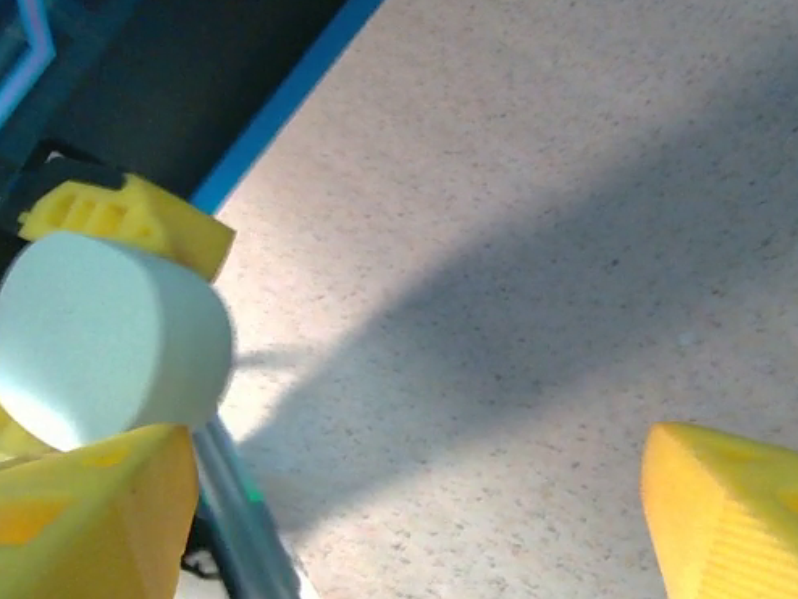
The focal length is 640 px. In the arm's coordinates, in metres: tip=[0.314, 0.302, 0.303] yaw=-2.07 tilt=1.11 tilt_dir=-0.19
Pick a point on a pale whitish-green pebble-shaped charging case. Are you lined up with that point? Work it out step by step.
Pale whitish-green pebble-shaped charging case: pixel (91, 336)
Going straight down, the gripper lands at: (729, 563)
Gap right in the image ≈ -0.064 m
Gap up in the image ≈ 0.026 m
Image right, in the arm's axes = (cos(yaw), sin(yaw)) = (cos(-2.07), sin(-2.07)) = (-0.479, -0.878)
Image up, in the arm's axes = (-sin(yaw), cos(yaw)) = (0.878, -0.479)
Move = gap right × image right + gap up × image up = -0.064 × (-0.479, -0.878) + 0.026 × (0.878, -0.479) = (0.053, 0.044) m
Target = tip + move = (0.314, 0.302) + (0.053, 0.044) = (0.367, 0.346) m
Distance to move = √(0.053² + 0.044²) = 0.069 m
Lined up (within 0.02 m)? 0.069 ≥ 0.02, so no
